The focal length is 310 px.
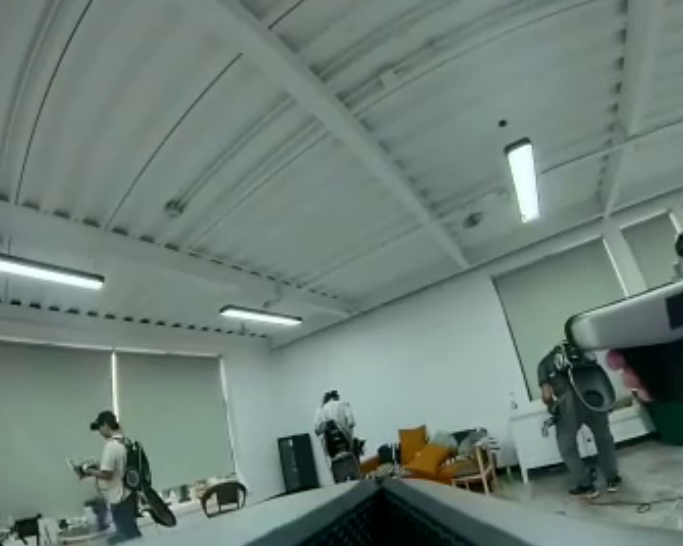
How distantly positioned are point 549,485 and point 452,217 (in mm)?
2968

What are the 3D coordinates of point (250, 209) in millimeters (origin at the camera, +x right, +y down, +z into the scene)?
(-757, -539, 2587)

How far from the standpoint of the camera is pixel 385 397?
4.25 metres

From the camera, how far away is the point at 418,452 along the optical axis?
140.43 inches

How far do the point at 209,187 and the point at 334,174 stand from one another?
37.08 inches

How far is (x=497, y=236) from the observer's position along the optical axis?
3.73 metres

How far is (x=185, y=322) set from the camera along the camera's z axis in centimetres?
435.9

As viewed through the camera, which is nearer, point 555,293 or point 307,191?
point 307,191

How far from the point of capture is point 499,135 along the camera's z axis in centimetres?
223.7

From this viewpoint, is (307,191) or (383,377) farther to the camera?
(383,377)

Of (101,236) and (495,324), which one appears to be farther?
(495,324)

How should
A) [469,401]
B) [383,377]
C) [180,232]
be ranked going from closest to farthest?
[180,232]
[469,401]
[383,377]

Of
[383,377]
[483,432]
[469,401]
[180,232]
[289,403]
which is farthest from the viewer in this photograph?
[289,403]

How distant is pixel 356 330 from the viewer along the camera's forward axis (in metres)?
4.84

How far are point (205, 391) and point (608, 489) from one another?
5.32 metres

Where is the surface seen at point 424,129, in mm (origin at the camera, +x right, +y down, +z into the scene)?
(569, -1038, 2127)

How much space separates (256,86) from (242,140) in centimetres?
38.8

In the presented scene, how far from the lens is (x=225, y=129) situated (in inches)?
73.83

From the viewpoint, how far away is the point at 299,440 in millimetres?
4443

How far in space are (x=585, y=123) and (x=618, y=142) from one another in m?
0.41

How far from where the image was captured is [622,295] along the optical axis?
117.88 inches

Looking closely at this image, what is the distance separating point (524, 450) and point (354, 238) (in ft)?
9.93

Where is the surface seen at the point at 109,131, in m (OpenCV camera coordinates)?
(-1.385, -0.894, 1.625)
